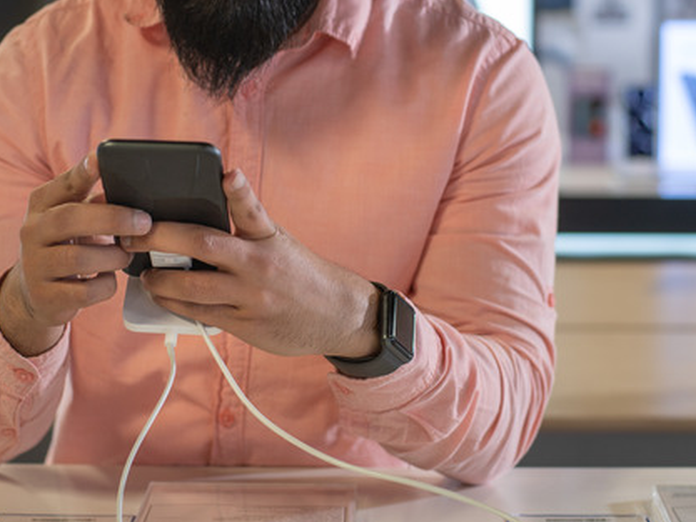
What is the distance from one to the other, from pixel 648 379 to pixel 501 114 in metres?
0.73

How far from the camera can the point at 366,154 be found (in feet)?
4.98

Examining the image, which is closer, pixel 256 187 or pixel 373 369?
pixel 373 369

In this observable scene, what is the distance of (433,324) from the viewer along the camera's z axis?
131 centimetres

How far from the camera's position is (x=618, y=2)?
4.25 meters

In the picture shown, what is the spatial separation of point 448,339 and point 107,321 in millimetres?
398

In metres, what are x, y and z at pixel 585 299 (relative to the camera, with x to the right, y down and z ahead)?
(0.42, 0.07, 2.58)

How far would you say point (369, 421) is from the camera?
1346 millimetres

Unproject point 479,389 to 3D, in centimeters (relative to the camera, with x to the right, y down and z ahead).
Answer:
(12, 12, 137)

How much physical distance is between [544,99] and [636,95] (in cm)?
218

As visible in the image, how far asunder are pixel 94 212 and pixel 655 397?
114 cm

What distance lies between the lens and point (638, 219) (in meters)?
3.44

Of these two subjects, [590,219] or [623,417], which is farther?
[590,219]

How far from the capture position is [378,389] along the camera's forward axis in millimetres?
1275

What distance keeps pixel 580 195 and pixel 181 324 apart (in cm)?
239

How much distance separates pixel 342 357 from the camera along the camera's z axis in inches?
49.7

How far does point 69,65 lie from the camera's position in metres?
1.53

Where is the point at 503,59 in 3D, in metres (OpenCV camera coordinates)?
(0.17, -0.22, 1.55)

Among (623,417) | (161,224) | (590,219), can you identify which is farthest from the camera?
(590,219)

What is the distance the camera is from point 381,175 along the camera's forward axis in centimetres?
151

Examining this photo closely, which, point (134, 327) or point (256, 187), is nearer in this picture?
point (134, 327)

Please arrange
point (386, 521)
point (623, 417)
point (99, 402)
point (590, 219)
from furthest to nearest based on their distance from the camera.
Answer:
point (590, 219), point (623, 417), point (99, 402), point (386, 521)

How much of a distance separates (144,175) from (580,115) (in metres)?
2.78
